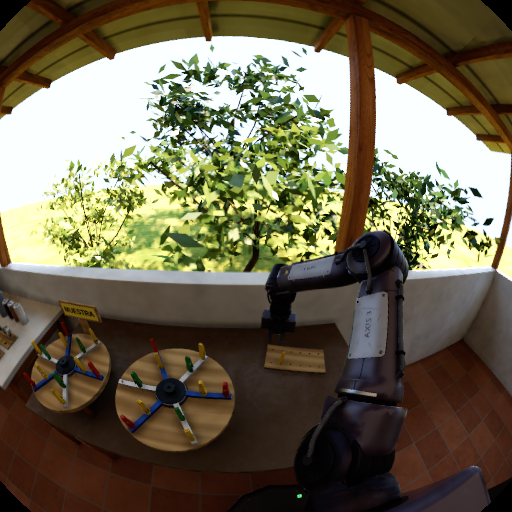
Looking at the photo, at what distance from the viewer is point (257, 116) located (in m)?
4.58

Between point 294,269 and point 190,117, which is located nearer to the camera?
point 294,269

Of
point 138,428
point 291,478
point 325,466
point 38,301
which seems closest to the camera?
point 325,466

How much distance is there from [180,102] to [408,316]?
553.7 centimetres

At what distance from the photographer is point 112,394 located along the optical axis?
0.50m

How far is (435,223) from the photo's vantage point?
2079 mm

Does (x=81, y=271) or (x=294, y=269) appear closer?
(x=294, y=269)

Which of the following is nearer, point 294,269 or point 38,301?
point 294,269

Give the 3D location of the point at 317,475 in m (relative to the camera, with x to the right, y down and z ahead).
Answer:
(0.062, 0.220, 0.113)

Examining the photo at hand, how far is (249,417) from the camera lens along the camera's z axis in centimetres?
52.7

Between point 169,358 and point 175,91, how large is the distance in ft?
17.73

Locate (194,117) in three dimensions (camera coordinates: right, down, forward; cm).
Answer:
(-148.6, -334.6, 402.4)

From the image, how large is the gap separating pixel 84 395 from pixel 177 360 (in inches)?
14.17

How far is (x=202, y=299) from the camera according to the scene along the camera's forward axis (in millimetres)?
879

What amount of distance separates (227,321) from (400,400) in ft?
2.82

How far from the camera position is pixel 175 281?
84.9 cm

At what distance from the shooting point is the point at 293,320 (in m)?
0.62

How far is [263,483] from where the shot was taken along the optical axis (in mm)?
651

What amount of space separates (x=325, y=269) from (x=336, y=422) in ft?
0.90

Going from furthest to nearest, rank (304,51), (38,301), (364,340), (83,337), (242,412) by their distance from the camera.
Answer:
1. (304,51)
2. (38,301)
3. (83,337)
4. (242,412)
5. (364,340)

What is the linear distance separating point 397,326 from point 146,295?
94.5cm

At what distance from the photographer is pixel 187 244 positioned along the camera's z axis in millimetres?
1209

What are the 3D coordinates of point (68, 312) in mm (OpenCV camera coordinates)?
(-757, 228, 561)
